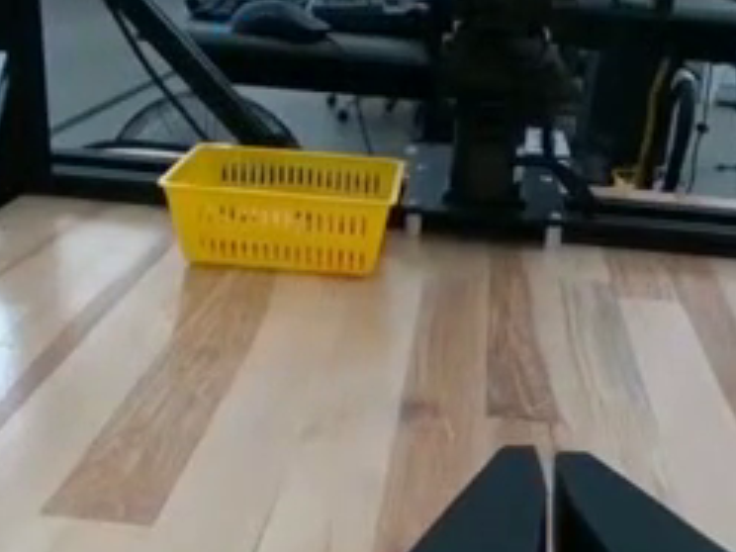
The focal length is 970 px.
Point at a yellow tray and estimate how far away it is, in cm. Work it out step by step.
Location: (274, 209)
Edge pixels: (172, 200), (388, 218)
Size in the image = √((388 − 172)² + (218 − 200)²) = 217 px
True size ≈ 13.9 cm
Depth = focal length × true size / size in the image = 970 × 13.9 / 217 = 62.1 cm
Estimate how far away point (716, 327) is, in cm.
62.3
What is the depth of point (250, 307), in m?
0.59
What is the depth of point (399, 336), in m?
0.56
